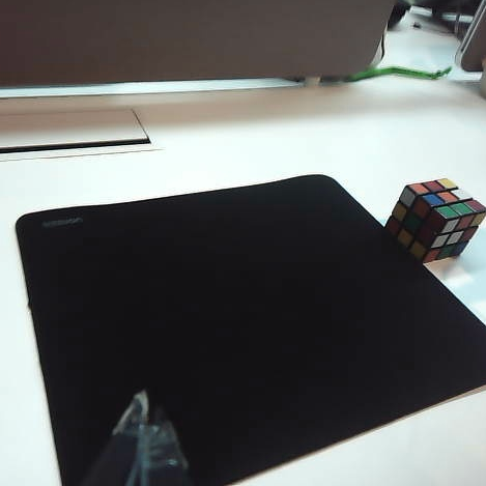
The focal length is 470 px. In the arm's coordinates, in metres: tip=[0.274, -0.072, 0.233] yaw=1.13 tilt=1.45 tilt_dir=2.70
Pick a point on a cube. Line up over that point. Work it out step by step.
Cube: pixel (434, 221)
Going straight down, the gripper lands: below the picture
Error right in the picture: about 0.242 m
Error up in the picture: about 0.315 m
Picture right, in the arm's axes = (cos(yaw), sin(yaw)) = (cos(1.13), sin(1.13)) = (0.427, 0.904)
Picture up, in the arm's axes = (-sin(yaw), cos(yaw)) = (-0.904, 0.427)
Move = error right * picture right + error up * picture up = 0.242 * (0.427, 0.904) + 0.315 * (-0.904, 0.427) = (-0.181, 0.353) m
New position = tip + move = (0.274, -0.072) + (-0.181, 0.353) = (0.093, 0.281) m
Length of the move = sqrt((-0.181)^2 + 0.353^2) = 0.397 m
Already lined up (within 0.02 m)? 0.397 >= 0.02, so no
